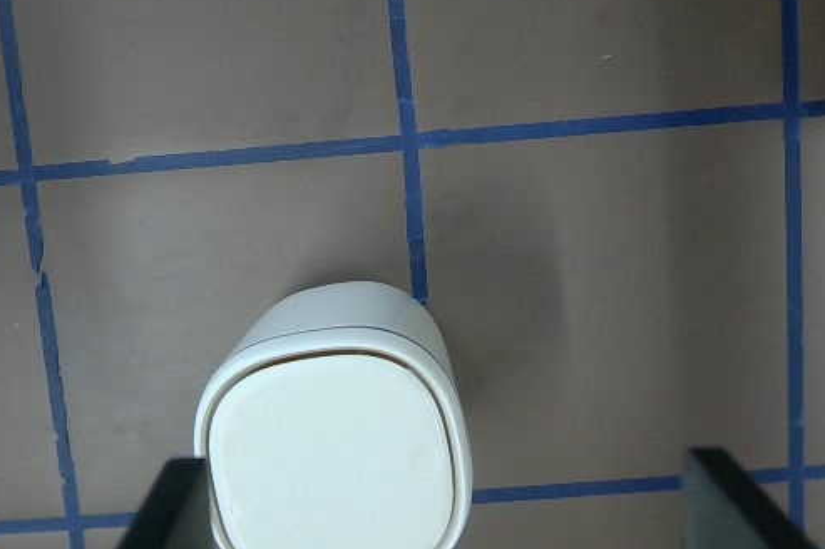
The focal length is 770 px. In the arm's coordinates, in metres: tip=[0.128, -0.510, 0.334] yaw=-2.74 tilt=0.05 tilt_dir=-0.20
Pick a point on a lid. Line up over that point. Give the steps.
Lid: pixel (330, 452)
Going straight down, the gripper lands at: (424, 246)
Offset right in the picture ≈ -0.047 m
Offset up in the picture ≈ -0.078 m
Picture right, in the arm's axes = (cos(yaw), sin(yaw)) = (cos(-2.74), sin(-2.74)) = (-0.920, -0.391)
Picture up, in the arm's axes = (-sin(yaw), cos(yaw)) = (0.391, -0.920)
Move = offset right × picture right + offset up × picture up = -0.047 × (-0.920, -0.391) + (-0.078) × (0.391, -0.920) = (0.013, 0.090) m
Target = tip + move = (0.128, -0.510) + (0.013, 0.090) = (0.141, -0.420) m
Distance to move = √(0.013² + 0.090²) = 0.091 m
Already lined up (within 0.02 m)? 0.091 ≥ 0.02, so no
